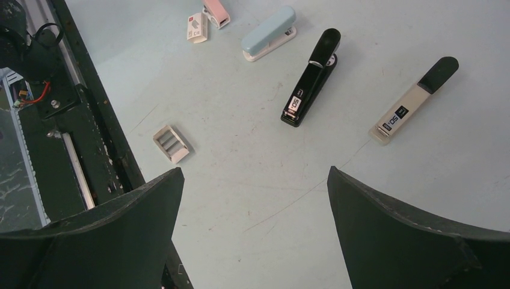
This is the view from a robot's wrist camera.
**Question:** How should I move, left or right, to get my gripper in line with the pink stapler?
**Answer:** Left.

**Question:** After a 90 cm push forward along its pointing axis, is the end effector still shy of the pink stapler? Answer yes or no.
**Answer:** No.

